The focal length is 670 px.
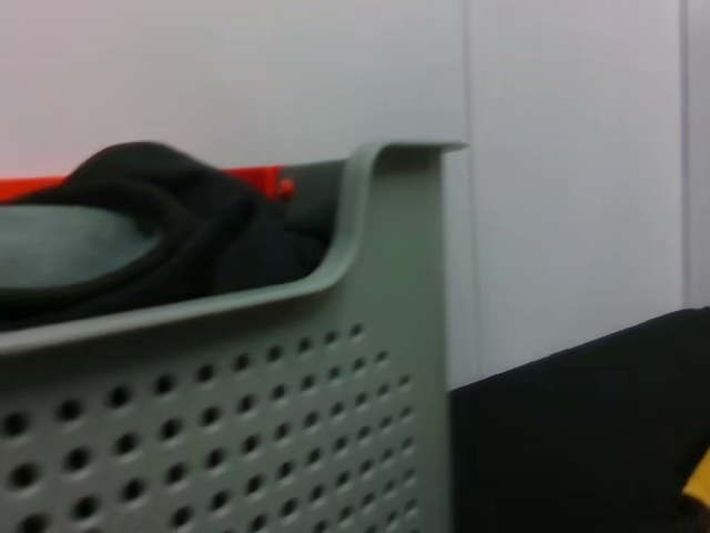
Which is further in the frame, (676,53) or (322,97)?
(676,53)

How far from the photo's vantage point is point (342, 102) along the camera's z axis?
46.9 cm

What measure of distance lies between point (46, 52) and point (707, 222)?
72.3 cm

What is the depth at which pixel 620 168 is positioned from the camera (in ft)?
2.278

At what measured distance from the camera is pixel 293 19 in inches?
17.36

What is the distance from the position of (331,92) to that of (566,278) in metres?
0.316

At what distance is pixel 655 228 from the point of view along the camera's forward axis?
2.449 ft

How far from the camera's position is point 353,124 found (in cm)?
47.6

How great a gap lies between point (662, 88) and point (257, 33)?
19.81 inches

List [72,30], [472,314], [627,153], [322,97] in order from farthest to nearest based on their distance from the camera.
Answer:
[627,153]
[472,314]
[322,97]
[72,30]

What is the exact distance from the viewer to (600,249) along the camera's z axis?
2.237ft

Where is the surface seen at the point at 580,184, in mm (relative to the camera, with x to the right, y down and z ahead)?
(224, -81, 654)

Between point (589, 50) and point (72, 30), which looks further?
point (589, 50)

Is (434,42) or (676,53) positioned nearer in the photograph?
(434,42)

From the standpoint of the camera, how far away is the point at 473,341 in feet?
1.881

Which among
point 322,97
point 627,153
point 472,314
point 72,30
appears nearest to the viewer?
point 72,30

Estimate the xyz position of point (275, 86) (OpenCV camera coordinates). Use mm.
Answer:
(-46, -118, 435)

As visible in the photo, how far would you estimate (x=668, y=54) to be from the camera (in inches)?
29.06

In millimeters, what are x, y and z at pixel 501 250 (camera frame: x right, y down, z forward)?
(134, -17, 587)

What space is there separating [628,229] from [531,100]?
0.664ft

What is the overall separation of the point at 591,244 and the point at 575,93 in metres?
0.147

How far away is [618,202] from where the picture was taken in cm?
69.7

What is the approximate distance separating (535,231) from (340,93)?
24.4cm
